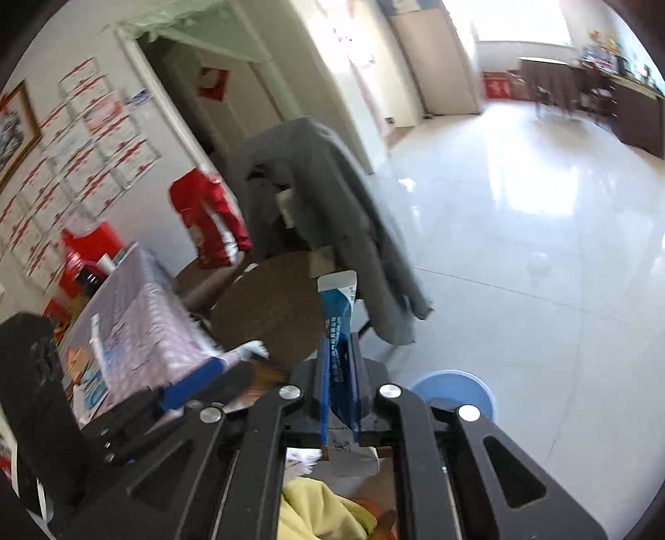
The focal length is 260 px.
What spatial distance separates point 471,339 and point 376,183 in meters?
1.39

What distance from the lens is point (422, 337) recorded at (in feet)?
2.88

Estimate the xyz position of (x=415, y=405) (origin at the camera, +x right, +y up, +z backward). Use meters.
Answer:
(0.024, -0.038, -0.067)

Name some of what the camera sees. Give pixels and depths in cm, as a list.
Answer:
- bin (453, 393): 55.8 cm
- desk (137, 308): 35.1 cm

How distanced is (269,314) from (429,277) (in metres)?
0.70

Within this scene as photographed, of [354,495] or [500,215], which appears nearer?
[354,495]

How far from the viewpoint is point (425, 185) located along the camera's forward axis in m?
1.55

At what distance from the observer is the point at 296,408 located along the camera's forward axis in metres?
0.07

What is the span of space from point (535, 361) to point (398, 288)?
55.4cm

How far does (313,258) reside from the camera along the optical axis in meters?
0.74

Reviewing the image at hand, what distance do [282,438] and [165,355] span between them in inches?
9.30

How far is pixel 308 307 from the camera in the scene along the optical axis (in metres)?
0.63

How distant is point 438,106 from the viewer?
2379 mm

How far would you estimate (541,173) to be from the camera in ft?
3.81

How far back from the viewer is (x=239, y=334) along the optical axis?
647 mm

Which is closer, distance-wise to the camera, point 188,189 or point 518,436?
point 518,436

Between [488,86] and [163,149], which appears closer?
[163,149]

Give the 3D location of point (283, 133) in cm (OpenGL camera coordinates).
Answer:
(-11.5, 32.2, -49.5)
